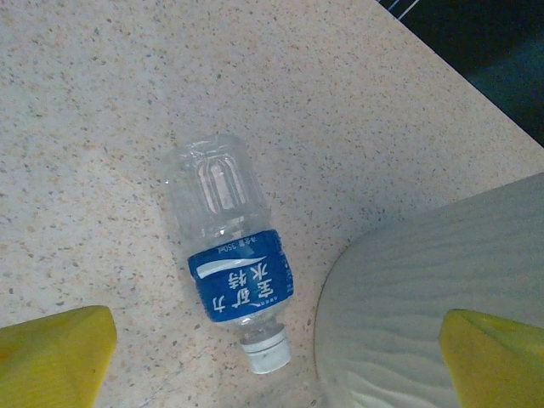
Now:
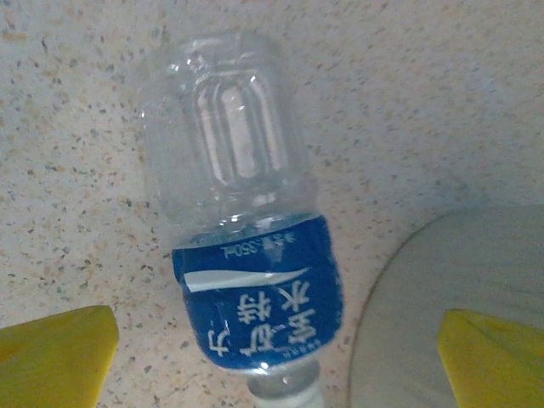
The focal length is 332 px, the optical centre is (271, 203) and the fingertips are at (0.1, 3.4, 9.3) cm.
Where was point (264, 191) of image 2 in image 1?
[237, 216]
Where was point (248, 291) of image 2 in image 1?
[233, 270]
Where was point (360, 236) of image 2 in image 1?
[310, 249]
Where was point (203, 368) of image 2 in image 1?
[211, 342]
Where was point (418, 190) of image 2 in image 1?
[349, 216]
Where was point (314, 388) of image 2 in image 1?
[281, 335]
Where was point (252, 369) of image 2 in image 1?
[239, 317]
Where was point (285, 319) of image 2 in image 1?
[255, 284]
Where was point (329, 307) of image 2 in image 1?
[281, 278]
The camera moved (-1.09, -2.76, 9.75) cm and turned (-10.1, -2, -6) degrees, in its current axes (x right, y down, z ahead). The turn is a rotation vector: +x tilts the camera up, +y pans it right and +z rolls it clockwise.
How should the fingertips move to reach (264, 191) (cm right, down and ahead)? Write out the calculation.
In image 1: (237, 216)
Lens distortion: small
Without the rotation = (237, 216) rotated by (10.1, 2, 6) degrees = (250, 154)
Shift in y = 154 − 191 = -37 px
Pixels from centre = 154 − 203 = -49 px
Depth = (focal length × move down − pixels from centre × move ahead) / shift = (332 × (-2.76) − (-49) × 9.75) / (-37) = (-916.32 − (-477.75)) / (-37) = -438.57 / (-37) = 11.9 cm
Right of the camera = (x − centre x) × depth / focal length = (264 − 271) × 11.9 / 332 = -0.3 cm
Down from the camera = (y − centre y) × depth / focal length = (191 − 203) × 11.9 / 332 = -0.4 cm
From the fingertips = (right, down, depth) − fingertips = (-0.3, -0.4, 11.9) − (0.1, 3.4, 9.3) = (-0.4, -3.8, 2.6) cm
Is that point where the fingertips would close? no
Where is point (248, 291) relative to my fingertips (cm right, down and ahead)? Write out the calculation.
In image 1: (233, 270)
Lens distortion: small
Without the rotation = (233, 270) rotated by (10.1, 2, 6) degrees = (242, 207)
Shift in y = 207 − 291 = -84 px
Pixels from centre = 207 − 203 = 4 px
Depth = (focal length × move down − pixels from centre × move ahead) / shift = (332 × (-2.76) − 4 × 9.75) / (-84) = (-916.32 − 39) / (-84) = -955.32 / (-84) = 11.4 cm
Right of the camera = (x − centre x) × depth / focal length = (248 − 271) × 11.4 / 332 = -0.8 cm
Down from the camera = (y − centre y) × depth / focal length = (291 − 203) × 11.4 / 332 = 3.0 cm
From the fingertips = (right, down, depth) − fingertips = (-0.8, 3.0, 11.4) − (0.1, 3.4, 9.3) = (-0.9, -0.4, 2.1) cm
Is that point where the fingertips would close? no
